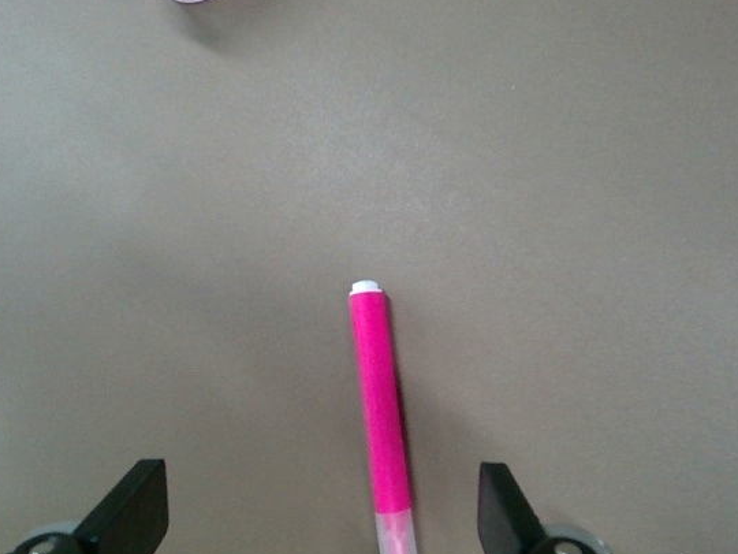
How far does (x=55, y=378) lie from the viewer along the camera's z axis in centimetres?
30.4

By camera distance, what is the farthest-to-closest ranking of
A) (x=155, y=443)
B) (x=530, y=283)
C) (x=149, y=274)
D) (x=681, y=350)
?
(x=149, y=274) > (x=155, y=443) > (x=530, y=283) > (x=681, y=350)

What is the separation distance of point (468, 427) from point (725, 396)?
0.093 meters

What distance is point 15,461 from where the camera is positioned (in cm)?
30.3

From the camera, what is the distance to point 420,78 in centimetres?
25.6

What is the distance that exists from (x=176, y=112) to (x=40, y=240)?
123 mm

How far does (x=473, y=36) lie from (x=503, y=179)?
0.238 feet

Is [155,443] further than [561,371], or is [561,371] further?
[155,443]

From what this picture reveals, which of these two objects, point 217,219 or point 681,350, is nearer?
point 681,350

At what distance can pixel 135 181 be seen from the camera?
1.015 ft

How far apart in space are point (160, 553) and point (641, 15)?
1.087 feet

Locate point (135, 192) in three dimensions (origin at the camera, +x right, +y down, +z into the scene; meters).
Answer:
(-0.137, -0.050, 0.308)

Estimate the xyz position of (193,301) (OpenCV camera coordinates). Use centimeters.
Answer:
(-9.3, 1.3, 27.9)

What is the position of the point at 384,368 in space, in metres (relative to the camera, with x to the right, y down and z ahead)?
(0.007, 0.039, 0.225)

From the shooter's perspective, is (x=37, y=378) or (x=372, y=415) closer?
(x=372, y=415)

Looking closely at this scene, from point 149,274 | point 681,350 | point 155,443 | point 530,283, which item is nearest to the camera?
point 681,350

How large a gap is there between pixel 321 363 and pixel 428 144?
0.370ft

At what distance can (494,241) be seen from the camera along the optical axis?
22.8 cm

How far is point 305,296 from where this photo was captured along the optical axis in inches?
10.07

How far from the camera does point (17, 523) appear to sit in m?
0.294

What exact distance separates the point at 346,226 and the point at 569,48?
12.5 cm

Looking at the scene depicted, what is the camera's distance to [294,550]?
234mm

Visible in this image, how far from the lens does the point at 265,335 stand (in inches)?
10.22
